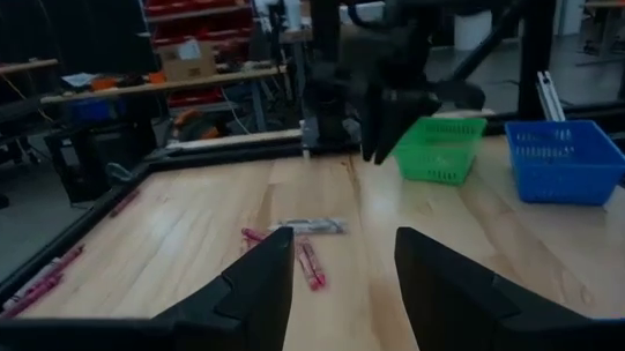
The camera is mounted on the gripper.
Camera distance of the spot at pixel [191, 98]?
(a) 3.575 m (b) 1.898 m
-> (a)
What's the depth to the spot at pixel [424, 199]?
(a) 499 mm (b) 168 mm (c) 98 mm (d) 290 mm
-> (a)
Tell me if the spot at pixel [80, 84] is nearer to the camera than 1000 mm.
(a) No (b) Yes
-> (a)
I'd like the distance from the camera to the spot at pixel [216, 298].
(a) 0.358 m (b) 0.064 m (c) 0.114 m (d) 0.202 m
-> (b)
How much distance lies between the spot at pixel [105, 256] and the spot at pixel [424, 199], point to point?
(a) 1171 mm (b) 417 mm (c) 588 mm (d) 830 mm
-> (b)
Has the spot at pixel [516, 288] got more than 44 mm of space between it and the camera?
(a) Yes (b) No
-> (a)
